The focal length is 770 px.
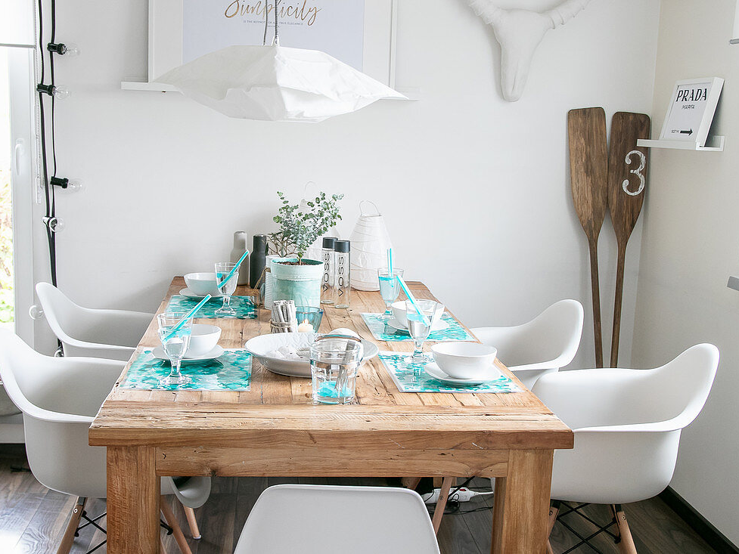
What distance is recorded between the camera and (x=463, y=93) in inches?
125

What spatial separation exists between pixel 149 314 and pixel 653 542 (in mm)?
1981

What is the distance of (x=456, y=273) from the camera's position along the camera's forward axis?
3.28m

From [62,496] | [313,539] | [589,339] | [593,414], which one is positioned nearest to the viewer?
[313,539]

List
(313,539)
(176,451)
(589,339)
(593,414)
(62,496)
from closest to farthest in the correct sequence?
(313,539)
(176,451)
(593,414)
(62,496)
(589,339)

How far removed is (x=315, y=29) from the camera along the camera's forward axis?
300 cm

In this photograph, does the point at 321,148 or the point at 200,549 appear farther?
the point at 321,148

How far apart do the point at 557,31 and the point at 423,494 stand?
6.37 feet

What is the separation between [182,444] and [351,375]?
39cm

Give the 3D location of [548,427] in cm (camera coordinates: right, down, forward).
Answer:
(38, 32, 162)

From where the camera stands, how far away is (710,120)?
106 inches

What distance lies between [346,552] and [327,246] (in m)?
1.74

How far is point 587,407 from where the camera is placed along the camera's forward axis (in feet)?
7.52

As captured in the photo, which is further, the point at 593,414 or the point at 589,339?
the point at 589,339

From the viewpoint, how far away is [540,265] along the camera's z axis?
130 inches

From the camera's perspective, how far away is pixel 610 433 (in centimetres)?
191

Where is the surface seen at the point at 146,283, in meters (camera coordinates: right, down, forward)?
(-0.92, 0.03, 3.15)

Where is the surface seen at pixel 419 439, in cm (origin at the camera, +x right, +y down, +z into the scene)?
(10, 33, 158)

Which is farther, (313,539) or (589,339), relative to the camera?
(589,339)

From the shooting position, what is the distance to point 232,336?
2272 mm

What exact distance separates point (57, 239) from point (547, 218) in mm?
2025

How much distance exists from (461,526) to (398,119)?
161 centimetres

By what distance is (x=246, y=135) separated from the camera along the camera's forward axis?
122 inches
